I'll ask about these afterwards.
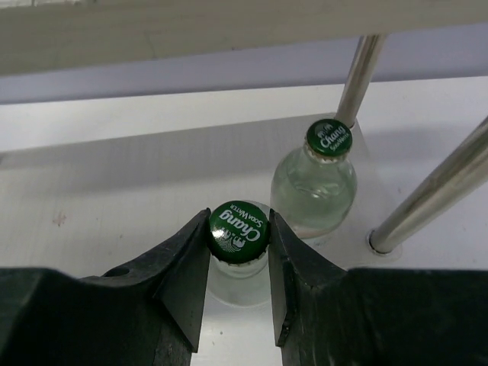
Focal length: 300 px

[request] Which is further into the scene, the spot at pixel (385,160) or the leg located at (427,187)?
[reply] The spot at pixel (385,160)
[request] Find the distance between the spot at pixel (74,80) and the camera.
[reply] About 47.8 centimetres
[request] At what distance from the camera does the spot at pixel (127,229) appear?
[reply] About 32.9 centimetres
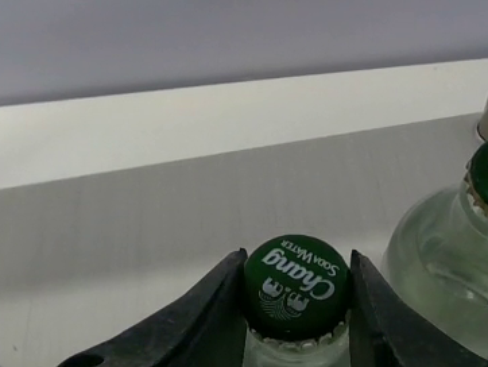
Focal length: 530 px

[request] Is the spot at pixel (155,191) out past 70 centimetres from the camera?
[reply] No
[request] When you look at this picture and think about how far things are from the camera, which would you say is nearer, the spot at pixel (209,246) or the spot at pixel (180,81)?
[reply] The spot at pixel (209,246)
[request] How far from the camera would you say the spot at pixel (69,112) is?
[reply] About 49.1 centimetres
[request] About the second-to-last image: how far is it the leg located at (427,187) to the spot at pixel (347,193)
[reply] About 5.4 centimetres
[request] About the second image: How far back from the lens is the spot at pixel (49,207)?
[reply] About 35.5 centimetres
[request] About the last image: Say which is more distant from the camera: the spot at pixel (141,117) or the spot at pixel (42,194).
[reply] The spot at pixel (141,117)
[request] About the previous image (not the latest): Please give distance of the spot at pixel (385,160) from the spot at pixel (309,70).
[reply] About 18.6 centimetres
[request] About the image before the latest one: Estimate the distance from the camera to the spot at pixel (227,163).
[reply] About 36.5 centimetres
